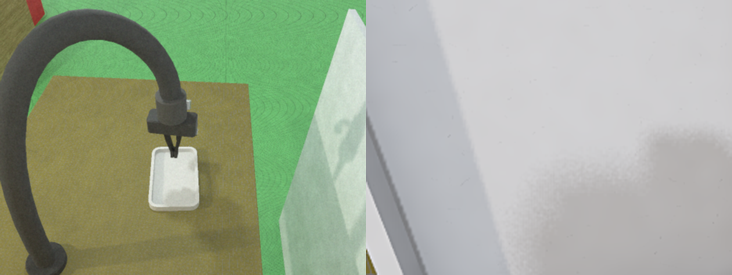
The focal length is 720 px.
Prompt: How far away from the viewer does the spot at pixel (566, 234) sit? A rough figure will do.
Response: 24 centimeters.

Prompt: What depth does the camera see the spot at pixel (470, 79) at? A rough figure will do.
Response: 21 centimeters.

Prompt: Camera-to-tray at pixel (552, 92) range? A rough figure will do.
Response: 21 centimeters.

Prompt: Of the spot at pixel (721, 5) and the spot at pixel (625, 217), which sits deeper in the scene?
Response: The spot at pixel (625, 217).

Prompt: What is the distance between the camera and the spot at pixel (462, 273)? A rough figure will do.
Response: 24 centimeters.

